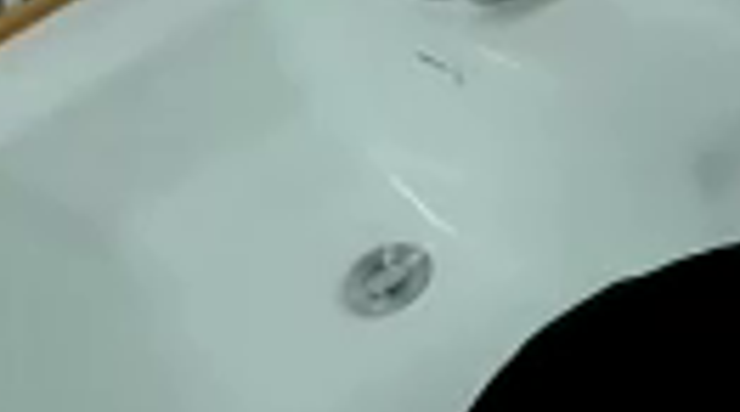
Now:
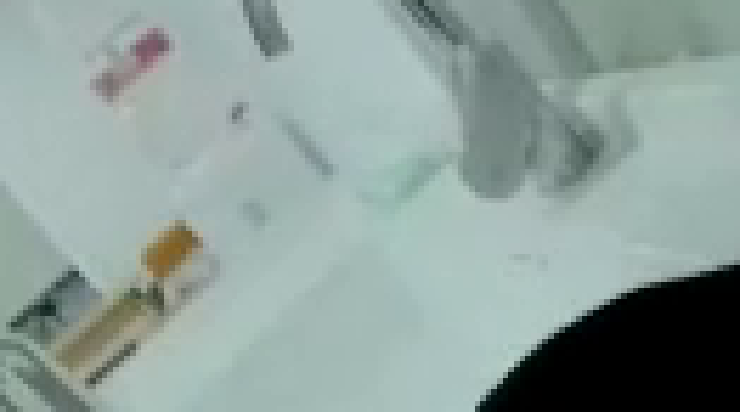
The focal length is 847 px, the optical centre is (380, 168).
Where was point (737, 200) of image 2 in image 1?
[697, 73]
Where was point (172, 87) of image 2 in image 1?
out of view
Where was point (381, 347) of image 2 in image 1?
[242, 113]
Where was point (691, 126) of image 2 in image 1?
out of view
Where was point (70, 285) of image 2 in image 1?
out of view
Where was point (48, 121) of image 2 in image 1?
out of view
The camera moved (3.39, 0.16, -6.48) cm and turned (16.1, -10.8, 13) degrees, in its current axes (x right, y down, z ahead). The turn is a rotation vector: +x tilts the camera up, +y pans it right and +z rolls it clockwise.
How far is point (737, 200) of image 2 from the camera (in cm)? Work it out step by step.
In image 1: (697, 73)
Lens distortion: too large to triangulate
Depth: about 42.2 cm
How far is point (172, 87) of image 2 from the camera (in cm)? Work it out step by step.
In image 1: out of view, so can't triangulate
Depth: about 176.5 cm
